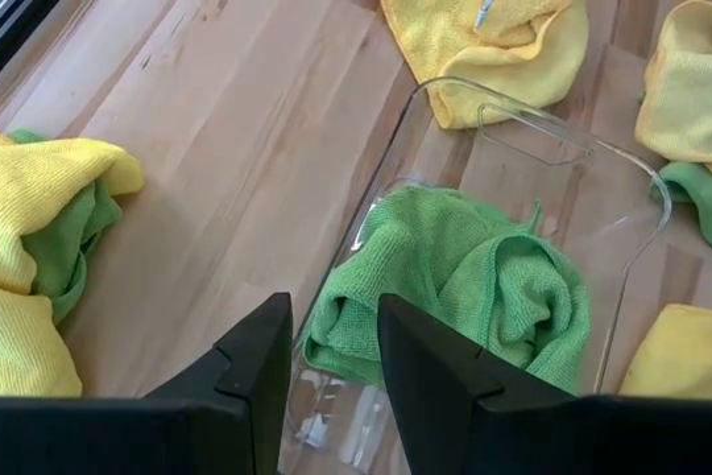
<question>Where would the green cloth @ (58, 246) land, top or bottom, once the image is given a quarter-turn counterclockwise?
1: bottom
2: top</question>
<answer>1</answer>
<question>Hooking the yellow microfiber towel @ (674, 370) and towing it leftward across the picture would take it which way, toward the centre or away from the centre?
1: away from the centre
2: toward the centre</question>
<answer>2</answer>
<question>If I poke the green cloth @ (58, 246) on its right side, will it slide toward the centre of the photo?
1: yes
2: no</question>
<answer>2</answer>
